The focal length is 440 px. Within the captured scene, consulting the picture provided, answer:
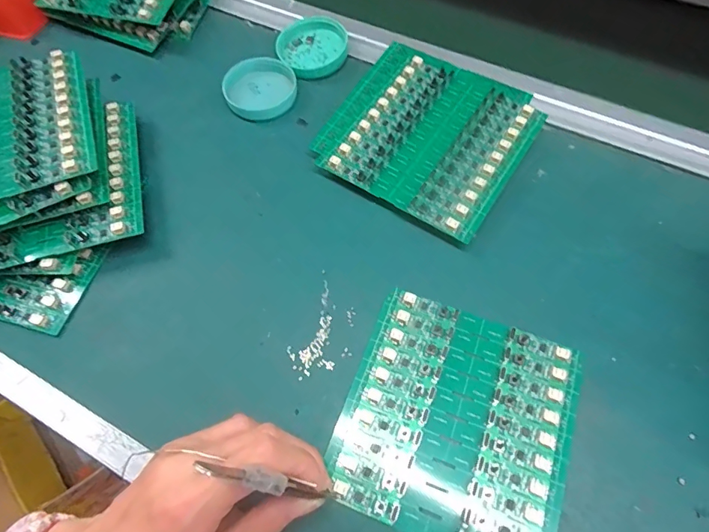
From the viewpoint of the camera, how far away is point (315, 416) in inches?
11.07

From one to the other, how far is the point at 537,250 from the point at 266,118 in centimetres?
25.5

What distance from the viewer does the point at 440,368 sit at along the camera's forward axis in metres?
0.290

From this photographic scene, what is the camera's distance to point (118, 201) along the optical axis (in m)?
0.325

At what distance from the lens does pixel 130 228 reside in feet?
1.041

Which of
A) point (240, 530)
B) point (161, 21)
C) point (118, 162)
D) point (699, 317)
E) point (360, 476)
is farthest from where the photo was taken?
point (161, 21)

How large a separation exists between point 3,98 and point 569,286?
45.2cm

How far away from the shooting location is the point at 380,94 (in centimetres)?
37.9

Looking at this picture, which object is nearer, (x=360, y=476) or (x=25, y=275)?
(x=360, y=476)

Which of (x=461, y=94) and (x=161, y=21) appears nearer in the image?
(x=461, y=94)

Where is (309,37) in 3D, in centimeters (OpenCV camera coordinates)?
(-4.4, -22.2, 43.1)

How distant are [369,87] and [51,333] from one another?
311mm

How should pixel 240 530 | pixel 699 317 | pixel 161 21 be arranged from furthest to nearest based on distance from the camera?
pixel 161 21 > pixel 699 317 > pixel 240 530

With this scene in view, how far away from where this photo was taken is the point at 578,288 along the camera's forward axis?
32.9 centimetres

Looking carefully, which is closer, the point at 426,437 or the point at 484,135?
the point at 426,437

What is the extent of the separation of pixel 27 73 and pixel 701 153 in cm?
55.0

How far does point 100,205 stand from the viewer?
0.321m

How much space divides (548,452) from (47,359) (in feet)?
1.075

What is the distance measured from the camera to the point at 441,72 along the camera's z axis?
0.385m

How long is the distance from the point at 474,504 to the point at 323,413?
10.2 cm

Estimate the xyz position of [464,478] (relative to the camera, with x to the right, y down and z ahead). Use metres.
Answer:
(0.065, 0.125, 0.263)

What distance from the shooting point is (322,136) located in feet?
1.203

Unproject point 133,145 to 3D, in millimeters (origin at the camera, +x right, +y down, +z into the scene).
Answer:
(-181, -98, 361)
